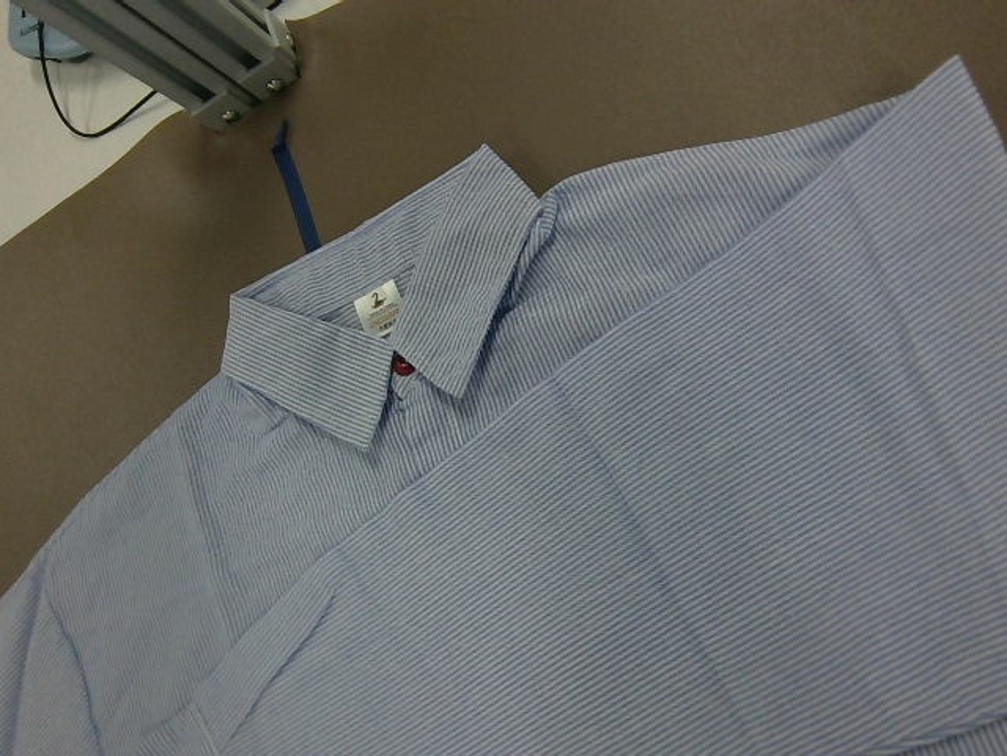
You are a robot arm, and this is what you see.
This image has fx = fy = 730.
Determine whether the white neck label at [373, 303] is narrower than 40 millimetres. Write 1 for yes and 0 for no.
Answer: 1
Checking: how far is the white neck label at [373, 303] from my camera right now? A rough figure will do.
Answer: I'd say 37 centimetres.
